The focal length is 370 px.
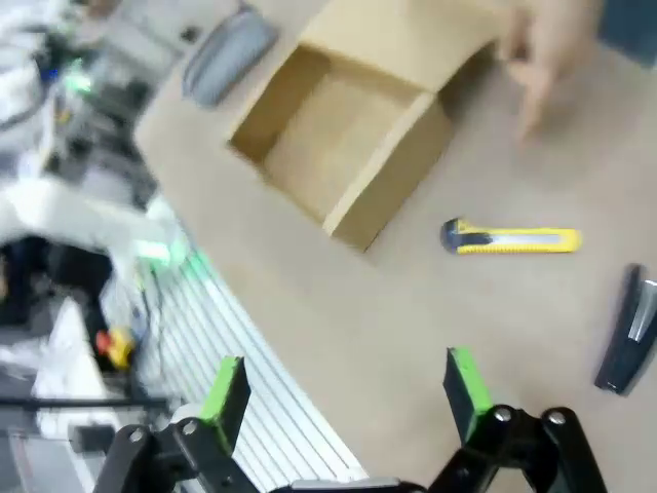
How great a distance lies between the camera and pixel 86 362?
794 mm

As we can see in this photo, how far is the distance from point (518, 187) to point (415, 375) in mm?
230

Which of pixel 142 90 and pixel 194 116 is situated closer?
pixel 194 116

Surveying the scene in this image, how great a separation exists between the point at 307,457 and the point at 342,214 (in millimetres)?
431

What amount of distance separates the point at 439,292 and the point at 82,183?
2400mm

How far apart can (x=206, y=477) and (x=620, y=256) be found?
1.270 feet

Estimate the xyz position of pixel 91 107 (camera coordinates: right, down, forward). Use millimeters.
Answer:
(-1302, -811, 1639)

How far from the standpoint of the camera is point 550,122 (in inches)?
13.77

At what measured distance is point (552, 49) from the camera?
0.722ft

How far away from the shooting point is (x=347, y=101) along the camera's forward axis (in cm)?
50.2

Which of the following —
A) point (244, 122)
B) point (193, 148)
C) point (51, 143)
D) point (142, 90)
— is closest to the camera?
point (244, 122)

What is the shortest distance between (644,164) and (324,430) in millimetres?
581

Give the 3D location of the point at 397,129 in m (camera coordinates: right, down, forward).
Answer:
(0.068, -0.124, 0.352)

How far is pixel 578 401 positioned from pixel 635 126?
0.301 m

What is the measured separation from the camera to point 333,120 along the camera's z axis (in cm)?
50.7

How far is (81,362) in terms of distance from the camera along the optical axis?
0.806 metres

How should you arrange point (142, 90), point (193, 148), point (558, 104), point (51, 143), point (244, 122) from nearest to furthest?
point (558, 104), point (244, 122), point (193, 148), point (51, 143), point (142, 90)

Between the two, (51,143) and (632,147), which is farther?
(51,143)

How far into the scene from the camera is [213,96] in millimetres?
643

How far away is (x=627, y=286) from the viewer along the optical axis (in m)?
0.267

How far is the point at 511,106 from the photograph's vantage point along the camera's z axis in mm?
378

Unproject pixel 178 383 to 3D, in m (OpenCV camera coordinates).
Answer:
(-0.336, 0.286, 0.750)

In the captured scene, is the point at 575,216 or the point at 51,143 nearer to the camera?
the point at 575,216
